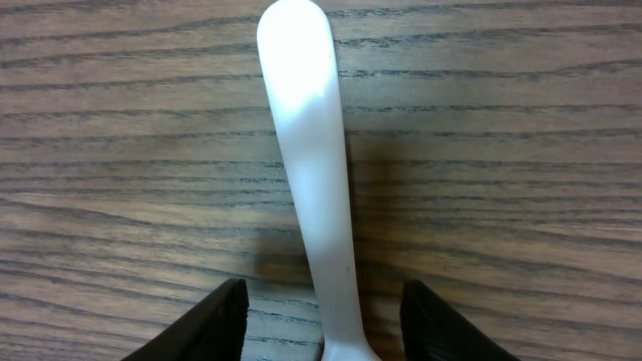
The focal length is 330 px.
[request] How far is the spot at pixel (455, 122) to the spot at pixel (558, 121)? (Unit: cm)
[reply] Estimated: 3.0 cm.
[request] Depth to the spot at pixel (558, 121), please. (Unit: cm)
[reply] Maybe 9.7 cm.
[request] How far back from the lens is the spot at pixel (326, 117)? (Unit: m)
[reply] 0.096 m.
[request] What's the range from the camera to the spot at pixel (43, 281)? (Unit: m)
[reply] I'd estimate 0.115 m.
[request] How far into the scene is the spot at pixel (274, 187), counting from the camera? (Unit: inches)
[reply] Depth: 4.1 in.
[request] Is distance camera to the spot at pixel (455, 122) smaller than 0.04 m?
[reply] No
